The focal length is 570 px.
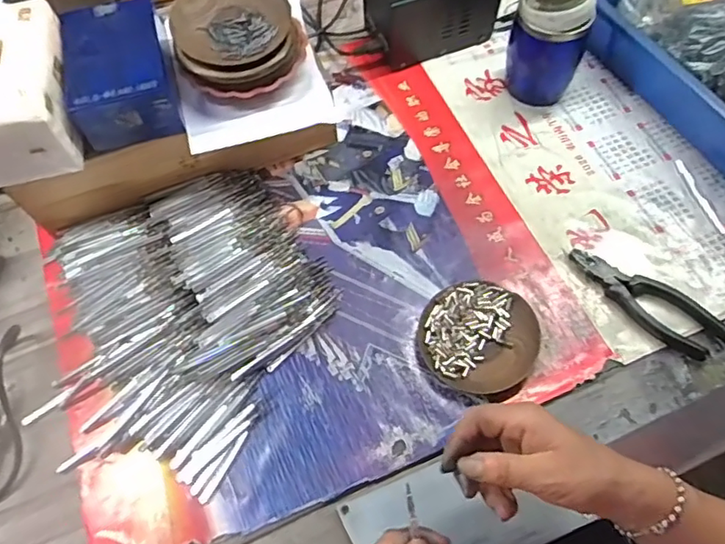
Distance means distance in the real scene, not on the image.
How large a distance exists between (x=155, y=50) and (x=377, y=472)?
1.468 ft

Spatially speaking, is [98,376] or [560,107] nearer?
[98,376]

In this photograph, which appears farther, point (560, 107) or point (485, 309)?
point (560, 107)

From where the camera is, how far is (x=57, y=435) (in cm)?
54.0

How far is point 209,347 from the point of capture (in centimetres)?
54.9

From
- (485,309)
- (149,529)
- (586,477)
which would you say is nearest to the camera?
(586,477)

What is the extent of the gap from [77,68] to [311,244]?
0.273 meters

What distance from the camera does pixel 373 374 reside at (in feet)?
1.809

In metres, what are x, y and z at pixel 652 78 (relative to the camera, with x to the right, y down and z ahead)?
(0.345, -0.230, 0.657)

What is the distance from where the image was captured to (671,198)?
629 millimetres

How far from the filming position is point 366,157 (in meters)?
0.676

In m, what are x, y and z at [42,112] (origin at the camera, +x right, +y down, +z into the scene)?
(-0.273, -0.136, 0.498)

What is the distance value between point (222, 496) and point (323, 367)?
0.144 meters

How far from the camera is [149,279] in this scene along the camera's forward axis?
0.576m

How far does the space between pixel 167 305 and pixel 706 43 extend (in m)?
0.663

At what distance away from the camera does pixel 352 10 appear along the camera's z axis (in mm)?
795

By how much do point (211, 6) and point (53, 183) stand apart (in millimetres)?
240

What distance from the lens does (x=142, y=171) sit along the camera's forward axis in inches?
24.46

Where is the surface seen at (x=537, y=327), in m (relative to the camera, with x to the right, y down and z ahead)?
(0.173, 0.055, 0.553)

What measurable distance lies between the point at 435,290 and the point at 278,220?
18.9 cm

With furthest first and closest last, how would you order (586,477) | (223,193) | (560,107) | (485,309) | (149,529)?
(560,107) → (223,193) → (485,309) → (149,529) → (586,477)

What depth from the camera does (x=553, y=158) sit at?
0.664 meters

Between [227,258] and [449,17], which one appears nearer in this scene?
[227,258]
